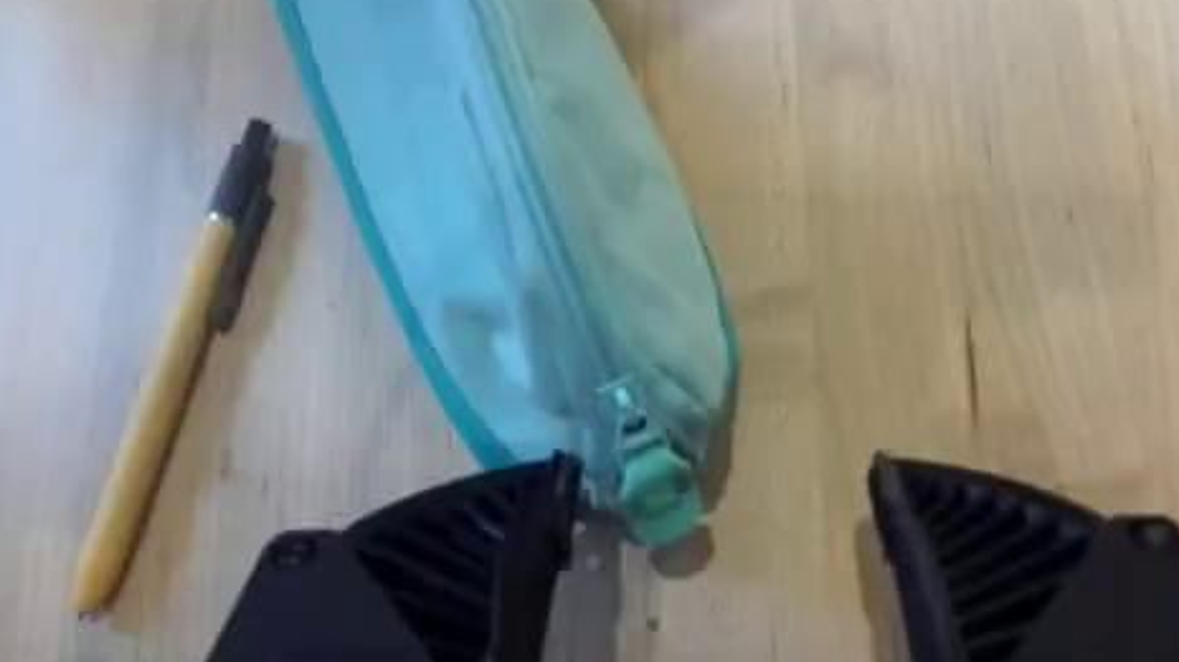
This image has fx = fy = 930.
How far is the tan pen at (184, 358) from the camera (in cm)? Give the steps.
Actual size ≈ 14.7 cm
Endpoints: (88, 614), (270, 133)
Size in the image = √((270 - 88)² + (614 - 133)²) = 514 px
Distance = focal length · actual size / size in the image = 930 · 14.7 / 514 = 26.6 cm
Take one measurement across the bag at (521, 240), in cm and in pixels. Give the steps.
Actual size ≈ 8.1 cm
Endpoints: (390, 295), (676, 177)
Size in the image = √((676 - 390)² + (295 - 177)²) = 309 px
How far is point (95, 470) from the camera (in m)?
0.261
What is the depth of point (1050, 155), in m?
0.288
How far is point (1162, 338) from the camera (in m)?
0.273
